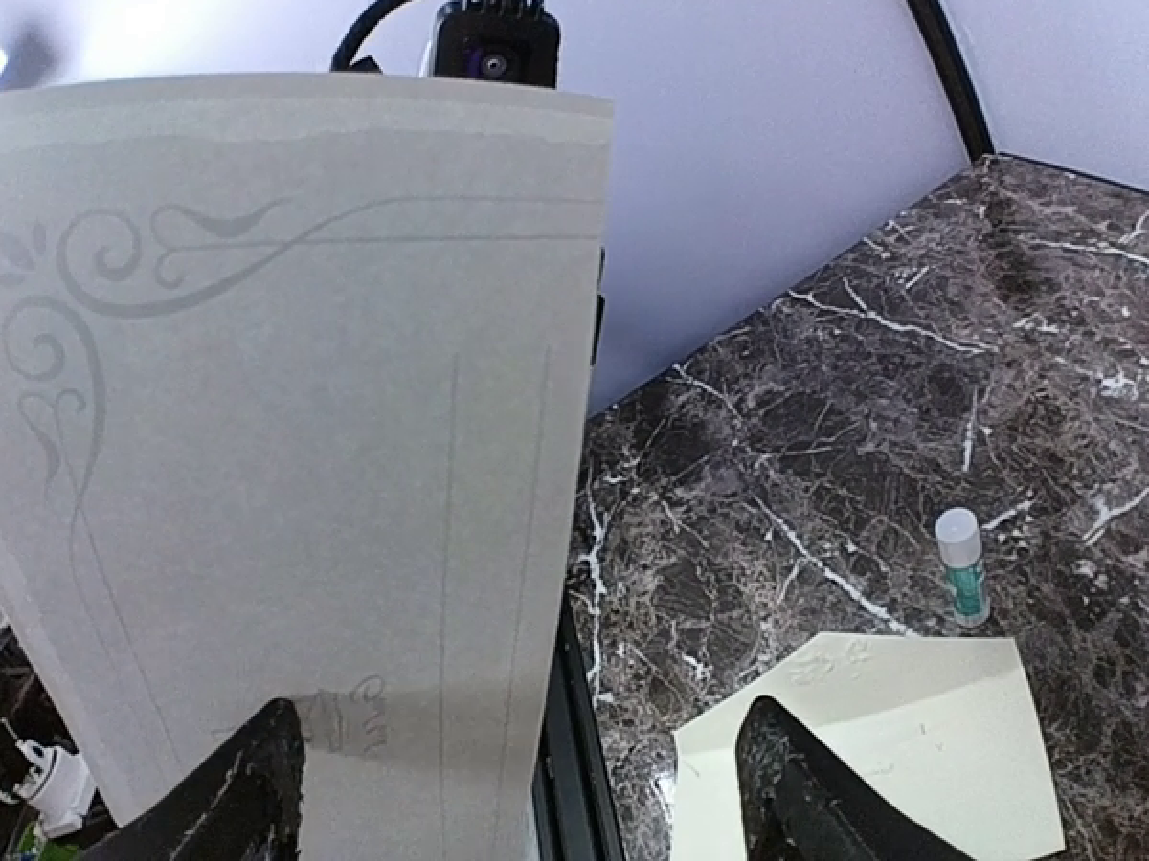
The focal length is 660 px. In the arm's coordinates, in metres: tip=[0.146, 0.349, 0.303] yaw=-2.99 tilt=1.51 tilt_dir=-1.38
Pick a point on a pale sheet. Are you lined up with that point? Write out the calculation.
Pale sheet: at (257, 326)
Going straight down, the gripper lands: below the picture
Offset right in the picture ≈ 0.007 m
Offset up in the picture ≈ 0.013 m
Picture right, in the arm's axes = (cos(yaw), sin(yaw)) = (cos(-2.99), sin(-2.99)) = (-0.989, -0.151)
Picture up, in the arm's axes = (-sin(yaw), cos(yaw)) = (0.151, -0.989)
Move = offset right × picture right + offset up × picture up = 0.007 × (-0.989, -0.151) + 0.013 × (0.151, -0.989) = (-0.005, -0.014) m
New position = tip + move = (0.146, 0.349) + (-0.005, -0.014) = (0.141, 0.335) m
Distance to move = √((-0.005)² + (-0.014)²) = 0.015 m
Lined up (within 0.02 m)? 0.015 < 0.02, so yes
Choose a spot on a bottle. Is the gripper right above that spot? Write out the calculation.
Bottle: at (960, 540)
Going straight down, the gripper lands: below the picture
Offset right in the picture ≈ 0.130 m
Offset up in the picture ≈ 0.148 m
Picture right, in the arm's axes = (cos(yaw), sin(yaw)) = (cos(-2.99), sin(-2.99)) = (-0.989, -0.151)
Picture up, in the arm's axes = (-sin(yaw), cos(yaw)) = (0.151, -0.989)
Move = offset right × picture right + offset up × picture up = 0.130 × (-0.989, -0.151) + 0.148 × (0.151, -0.989) = (-0.106, -0.166) m
New position = tip + move = (0.146, 0.349) + (-0.106, -0.166) = (0.040, 0.183) m
Distance to move = √((-0.106)² + (-0.166)²) = 0.197 m
Lined up (within 0.02 m)? 0.197 ≥ 0.02, so no
